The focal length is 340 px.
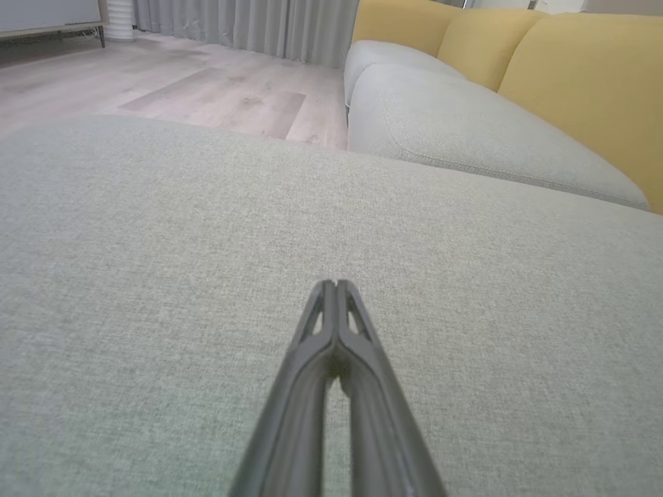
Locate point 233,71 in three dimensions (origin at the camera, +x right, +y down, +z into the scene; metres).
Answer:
(-0.690, -1.241, 2.405)

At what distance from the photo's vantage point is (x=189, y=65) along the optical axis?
2361 mm

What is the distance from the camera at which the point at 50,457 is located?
0.112m

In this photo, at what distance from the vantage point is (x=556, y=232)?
29.6cm

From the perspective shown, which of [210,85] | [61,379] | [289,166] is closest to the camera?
[61,379]

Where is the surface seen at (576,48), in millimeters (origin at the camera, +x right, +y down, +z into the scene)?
(750, -615, 1023)

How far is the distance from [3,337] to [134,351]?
0.057 m

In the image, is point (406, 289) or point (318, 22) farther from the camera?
point (318, 22)

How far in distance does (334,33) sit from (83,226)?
363.2cm

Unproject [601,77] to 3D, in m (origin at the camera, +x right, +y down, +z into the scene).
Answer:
(0.725, -0.460, 0.891)

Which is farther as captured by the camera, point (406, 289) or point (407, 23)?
point (407, 23)

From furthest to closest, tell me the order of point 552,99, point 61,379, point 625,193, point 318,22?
point 318,22
point 552,99
point 625,193
point 61,379

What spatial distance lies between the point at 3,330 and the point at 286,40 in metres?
3.722

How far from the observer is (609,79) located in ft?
2.829

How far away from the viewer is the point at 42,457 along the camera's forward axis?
0.112m

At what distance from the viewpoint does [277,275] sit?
7.67 inches

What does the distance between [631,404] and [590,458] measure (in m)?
0.048

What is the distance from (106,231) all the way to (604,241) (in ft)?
1.302

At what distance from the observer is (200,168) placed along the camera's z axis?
292mm

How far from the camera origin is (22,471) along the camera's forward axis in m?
0.108

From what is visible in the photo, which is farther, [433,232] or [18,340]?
[433,232]

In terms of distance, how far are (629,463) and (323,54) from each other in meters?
3.753

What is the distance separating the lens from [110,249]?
0.631ft
